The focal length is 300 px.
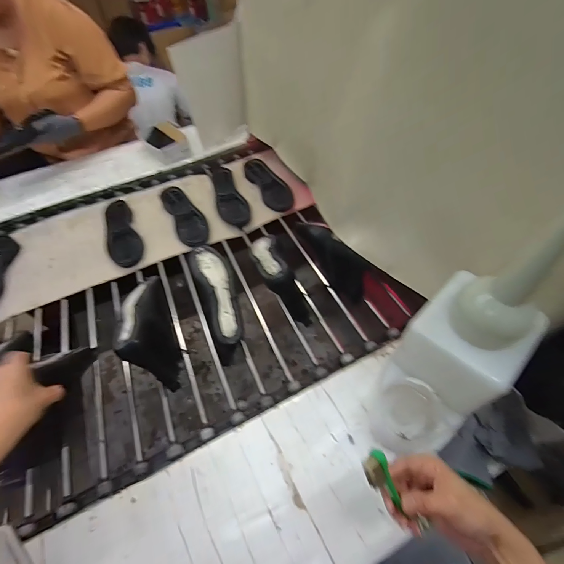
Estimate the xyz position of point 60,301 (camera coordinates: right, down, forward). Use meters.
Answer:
(-0.535, 0.047, 0.716)

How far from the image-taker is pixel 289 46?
0.704 m

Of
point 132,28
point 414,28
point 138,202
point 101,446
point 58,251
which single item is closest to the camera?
point 414,28

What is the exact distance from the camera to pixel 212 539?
40.8 cm

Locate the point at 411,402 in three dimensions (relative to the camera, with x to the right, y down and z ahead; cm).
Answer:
(19.9, 18.5, 45.7)

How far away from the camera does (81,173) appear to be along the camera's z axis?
3.119ft

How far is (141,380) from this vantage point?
0.739m

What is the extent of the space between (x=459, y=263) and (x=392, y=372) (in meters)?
0.209

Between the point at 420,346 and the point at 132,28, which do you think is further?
the point at 132,28

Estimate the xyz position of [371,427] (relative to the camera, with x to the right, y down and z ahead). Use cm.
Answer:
(14.3, 23.2, 47.6)

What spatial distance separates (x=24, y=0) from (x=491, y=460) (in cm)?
157.5

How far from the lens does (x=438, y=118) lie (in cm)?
43.8

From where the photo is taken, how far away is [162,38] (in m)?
1.870

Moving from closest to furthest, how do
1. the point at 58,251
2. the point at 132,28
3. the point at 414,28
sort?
the point at 414,28, the point at 58,251, the point at 132,28

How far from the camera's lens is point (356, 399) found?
50.5cm

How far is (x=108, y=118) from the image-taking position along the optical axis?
1.021m

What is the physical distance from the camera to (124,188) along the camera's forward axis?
3.169ft

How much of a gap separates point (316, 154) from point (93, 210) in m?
0.670

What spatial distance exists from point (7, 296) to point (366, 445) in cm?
87.2

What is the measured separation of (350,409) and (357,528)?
15.4 cm

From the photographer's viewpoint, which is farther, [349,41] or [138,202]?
[138,202]

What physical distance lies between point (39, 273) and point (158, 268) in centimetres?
30.5

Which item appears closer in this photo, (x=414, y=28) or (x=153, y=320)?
(x=414, y=28)
